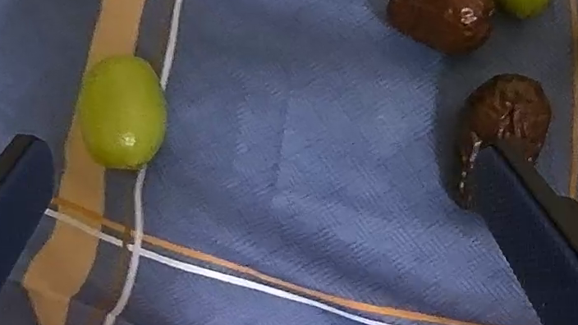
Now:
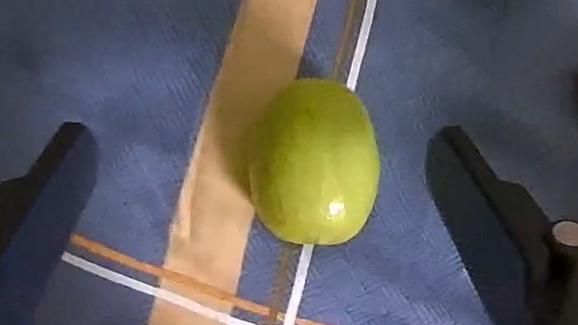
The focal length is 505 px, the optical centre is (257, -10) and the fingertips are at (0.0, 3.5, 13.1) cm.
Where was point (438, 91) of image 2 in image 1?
[240, 51]
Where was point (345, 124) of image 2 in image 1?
[125, 81]
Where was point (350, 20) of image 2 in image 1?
[168, 12]
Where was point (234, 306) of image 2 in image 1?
[102, 224]
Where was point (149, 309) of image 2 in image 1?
[53, 228]
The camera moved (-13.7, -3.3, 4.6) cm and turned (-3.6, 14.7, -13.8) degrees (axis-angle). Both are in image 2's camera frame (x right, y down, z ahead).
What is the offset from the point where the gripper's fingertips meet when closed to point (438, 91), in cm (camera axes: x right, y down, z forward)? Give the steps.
Same point in image 1: (240, 51)
Lens distortion: noticeable, but triangulation still works here
Corrected for the turn = (240, 51) rotated by (3.6, -14.7, 13.8) degrees = (97, -1)
Parallax in x = 97 - 438 = -341 px
Pixels from centre = 97 - 257 = -160 px
Depth = (focal length * move right - pixels from centre * move ahead) / parallax = (505 * (-13.7) - (-160) * 4.6) / (-341) = (-6918.5 - (-736)) / (-341) = -6182.5 / (-341) = 18.1 cm
Right of the camera ≈ 6.9 cm
Down from the camera ≈ 3.9 cm
From the fingertips = (right, down, depth) - fingertips = (6.9, 3.9, 18.1) - (0.0, 3.5, 13.1) = (6.9, 0.4, 5.0) cm
Would the fingertips close on that exact spot? no
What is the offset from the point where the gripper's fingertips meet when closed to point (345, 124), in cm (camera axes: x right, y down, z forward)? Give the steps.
Same point in image 1: (125, 81)
Lens distortion: small
Corrected for the turn = (125, 81) rotated by (3.6, -14.7, 13.8) degrees = (-41, 3)
Parallax in x = -41 - 345 = -386 px
Pixels from centre = -41 - 257 = -298 px
Depth = (focal length * move right - pixels from centre * move ahead) / parallax = (505 * (-13.7) - (-298) * 4.6) / (-386) = (-6918.5 - (-1370.8)) / (-386) = -5547.7 / (-386) = 14.4 cm
Right of the camera ≈ 2.6 cm
Down from the camera ≈ 4.0 cm
From the fingertips = (right, down, depth) - fingertips = (2.6, 4.0, 14.4) - (0.0, 3.5, 13.1) = (2.6, 0.5, 1.3) cm
Would the fingertips close on that exact spot? maybe
